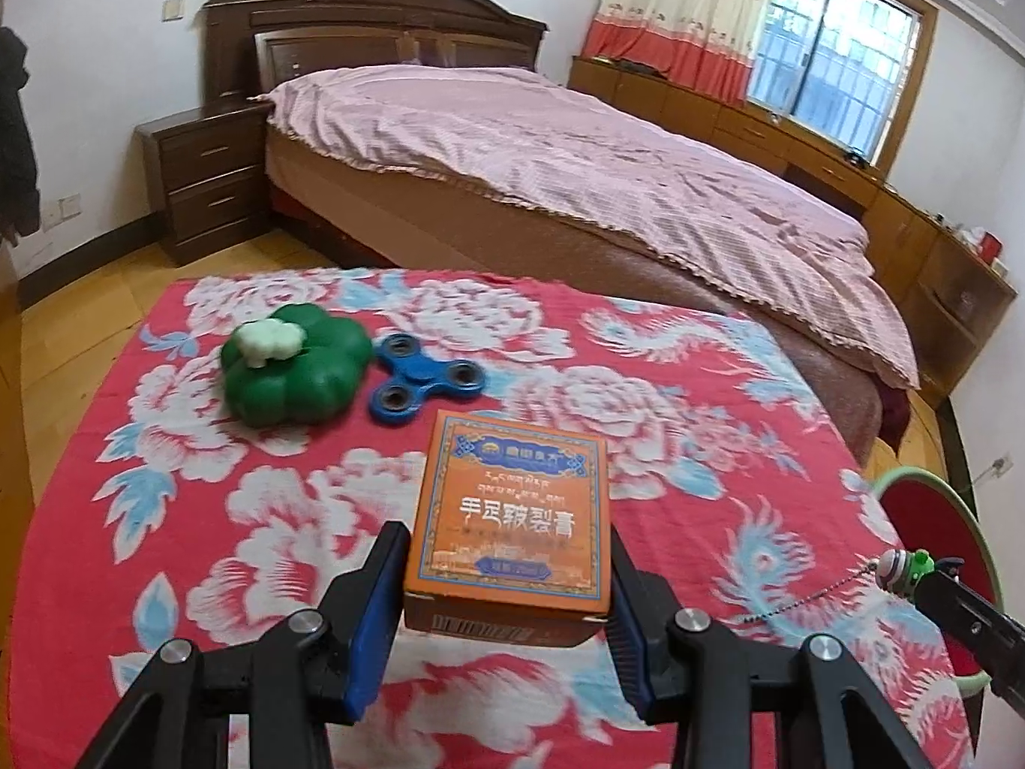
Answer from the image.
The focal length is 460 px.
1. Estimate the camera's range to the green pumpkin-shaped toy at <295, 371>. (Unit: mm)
225 mm
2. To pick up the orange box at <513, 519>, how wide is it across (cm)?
4.3 cm
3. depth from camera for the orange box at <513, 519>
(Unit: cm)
9.8 cm
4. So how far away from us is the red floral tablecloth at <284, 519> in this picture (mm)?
194 mm
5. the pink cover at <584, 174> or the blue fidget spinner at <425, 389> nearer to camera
the blue fidget spinner
